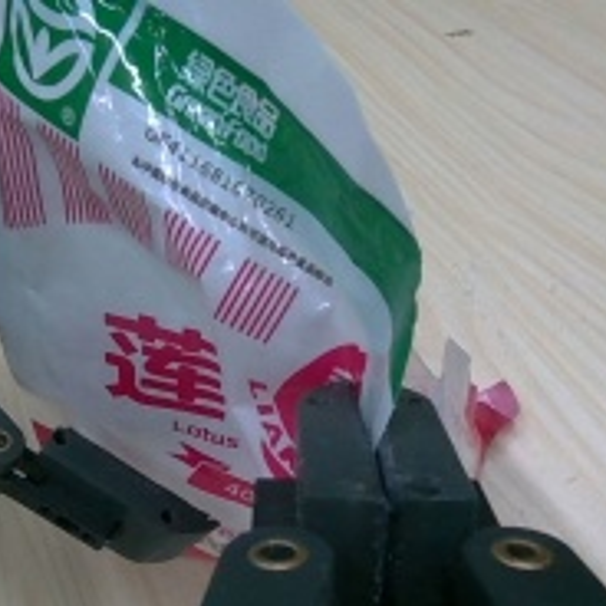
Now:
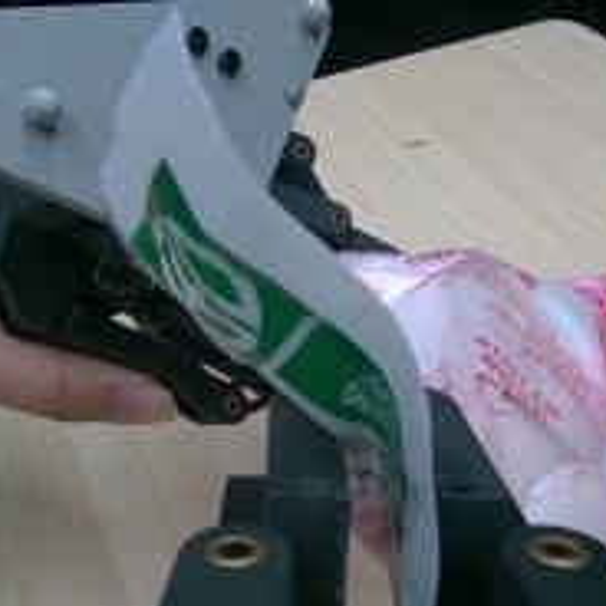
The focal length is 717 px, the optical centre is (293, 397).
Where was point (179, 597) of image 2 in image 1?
on the gripper
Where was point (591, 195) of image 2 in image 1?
out of view
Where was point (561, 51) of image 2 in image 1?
out of view
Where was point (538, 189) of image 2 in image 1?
out of view
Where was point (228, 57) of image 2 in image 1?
out of view
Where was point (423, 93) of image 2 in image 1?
out of view
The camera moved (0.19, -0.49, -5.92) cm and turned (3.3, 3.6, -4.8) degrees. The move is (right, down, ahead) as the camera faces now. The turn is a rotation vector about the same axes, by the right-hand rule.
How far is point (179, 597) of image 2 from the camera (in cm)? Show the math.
Same point in image 1: it moves with the camera, so can't triangulate
Depth by eye ~ 6.5 cm
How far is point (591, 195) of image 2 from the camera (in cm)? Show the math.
Same point in image 1: out of view, so can't triangulate
Depth by eye ~ 43.6 cm
